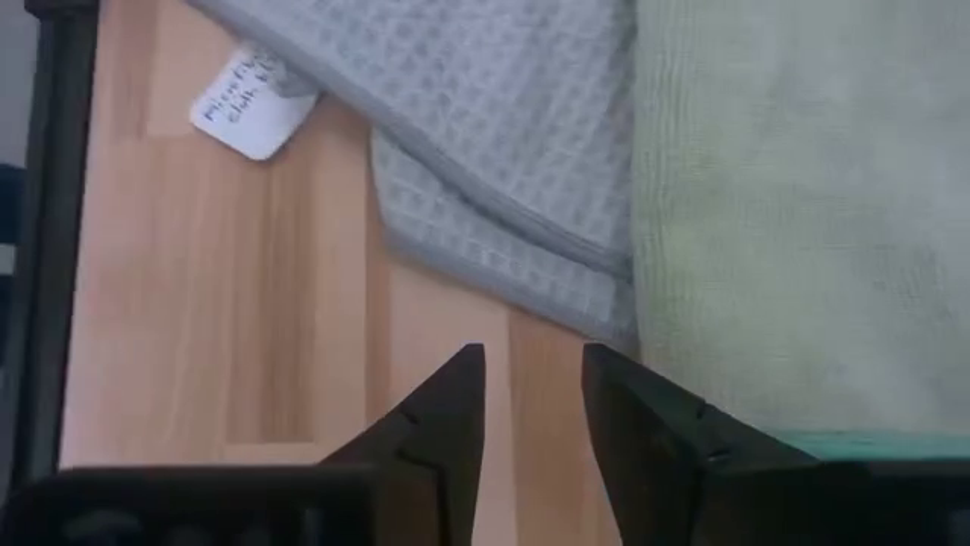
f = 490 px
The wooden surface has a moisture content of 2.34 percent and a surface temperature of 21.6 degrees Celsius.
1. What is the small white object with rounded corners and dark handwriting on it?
It is a handwritten label.
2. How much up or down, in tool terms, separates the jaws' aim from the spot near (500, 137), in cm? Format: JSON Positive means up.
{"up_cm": 4.2}
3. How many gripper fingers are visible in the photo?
Two fingers.
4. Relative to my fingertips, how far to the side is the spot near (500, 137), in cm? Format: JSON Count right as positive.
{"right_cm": -0.6}
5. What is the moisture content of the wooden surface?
The moisture content of the wooden surface is 2.34 percent.
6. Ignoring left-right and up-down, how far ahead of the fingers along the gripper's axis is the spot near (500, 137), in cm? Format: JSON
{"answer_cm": 6.4}
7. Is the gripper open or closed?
It is open.
